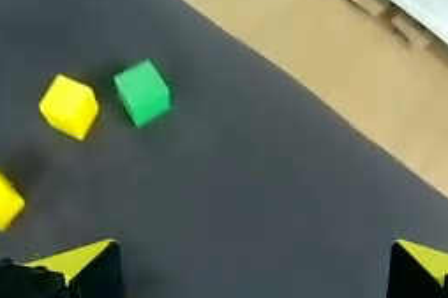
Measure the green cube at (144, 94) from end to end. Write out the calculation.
True size: about 4.0 cm
Opposite edges: (131, 67), (156, 116)
Apparent size = sqrt((156 - 131)^2 + (116 - 67)^2) = 55 px
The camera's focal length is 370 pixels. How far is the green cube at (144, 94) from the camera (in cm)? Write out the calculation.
Depth = focal length * true size / apparent size = 370 * 4.0 / 55 = 26.9 cm
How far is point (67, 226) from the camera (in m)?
0.223
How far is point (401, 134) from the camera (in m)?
1.183
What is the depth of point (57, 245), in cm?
21.5
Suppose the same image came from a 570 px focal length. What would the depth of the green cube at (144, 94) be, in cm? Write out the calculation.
Depth = focal length * true size / apparent size = 570 * 4.0 / 55 = 41.5 cm
